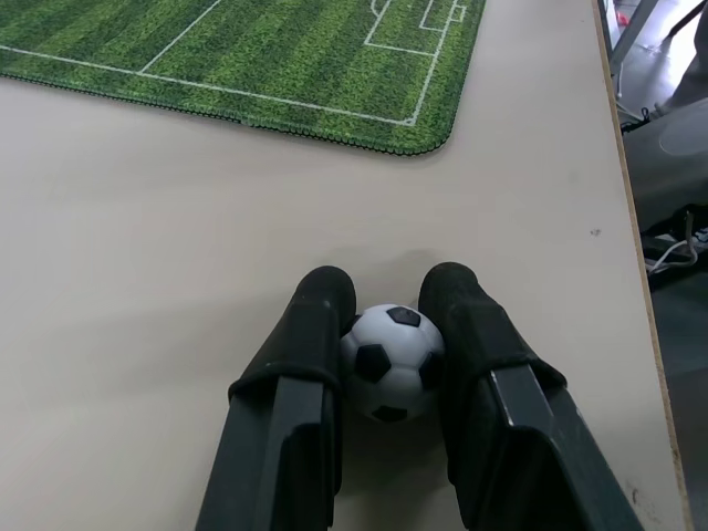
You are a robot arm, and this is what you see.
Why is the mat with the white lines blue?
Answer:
It isn't blue; the mat is green.
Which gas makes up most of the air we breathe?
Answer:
Nitrogen.
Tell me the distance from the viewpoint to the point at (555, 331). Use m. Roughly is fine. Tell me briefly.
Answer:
Looks like 0.10 metres.
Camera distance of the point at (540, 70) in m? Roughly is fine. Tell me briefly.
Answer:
Roughly 0.17 metres.
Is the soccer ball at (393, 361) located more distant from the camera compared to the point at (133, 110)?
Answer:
No.
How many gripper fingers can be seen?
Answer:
Two fingers.
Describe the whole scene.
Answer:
A black two-fingered gripper is positioned around a small black and white ball over a pale tabletop. A mat printed like a sports pitch lies at the top of the view. Past the table's edge on the right, part of the floor and some cables are visible.
